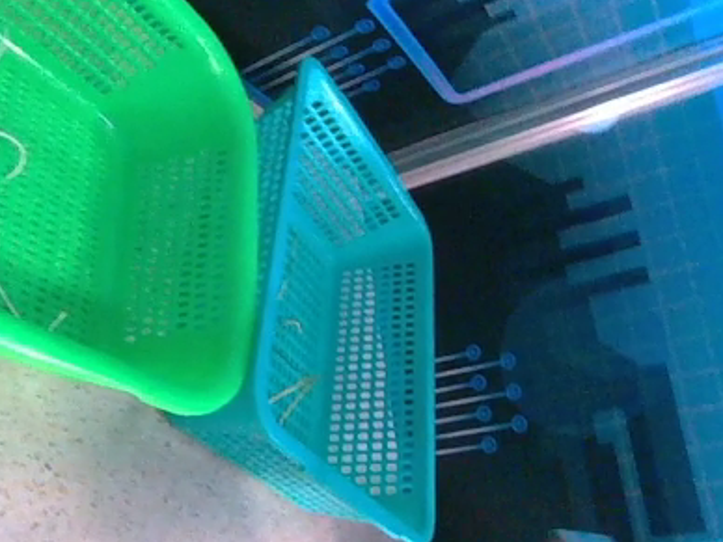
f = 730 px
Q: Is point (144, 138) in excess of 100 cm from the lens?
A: nope
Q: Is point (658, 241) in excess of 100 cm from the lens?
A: nope
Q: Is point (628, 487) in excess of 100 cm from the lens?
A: nope
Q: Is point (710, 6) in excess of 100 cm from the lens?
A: nope
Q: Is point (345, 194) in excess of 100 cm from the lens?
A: nope
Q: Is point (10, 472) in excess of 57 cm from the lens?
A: nope
